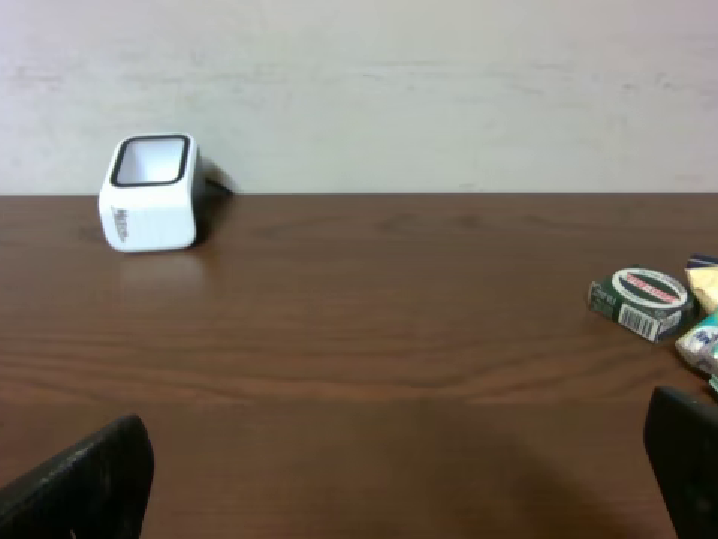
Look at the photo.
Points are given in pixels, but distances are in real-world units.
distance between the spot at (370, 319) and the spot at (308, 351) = 0.059 metres
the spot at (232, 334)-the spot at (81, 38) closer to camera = the spot at (232, 334)
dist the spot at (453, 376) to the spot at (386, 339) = 0.061 metres
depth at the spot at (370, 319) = 0.393 metres
